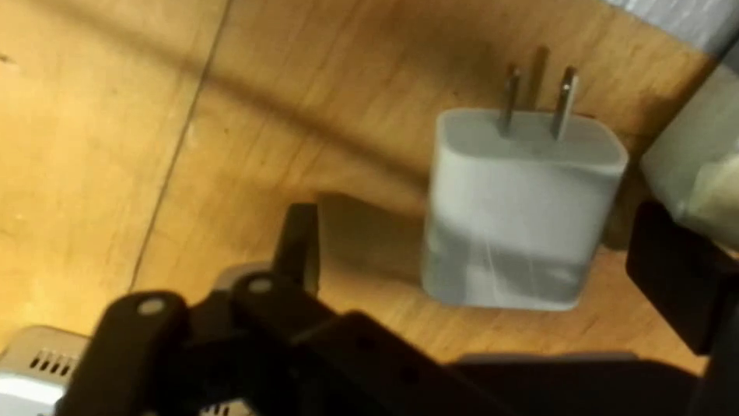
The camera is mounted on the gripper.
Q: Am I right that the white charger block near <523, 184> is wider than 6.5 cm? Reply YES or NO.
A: NO
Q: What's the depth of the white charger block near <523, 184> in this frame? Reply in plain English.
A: Somewhere near 12.7 cm.
